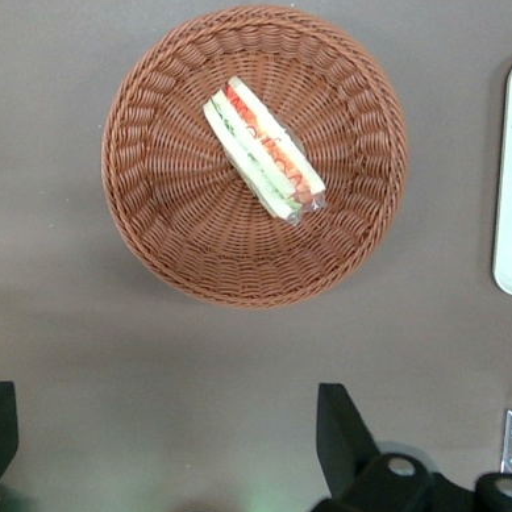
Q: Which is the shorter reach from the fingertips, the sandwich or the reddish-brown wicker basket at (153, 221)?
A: The sandwich
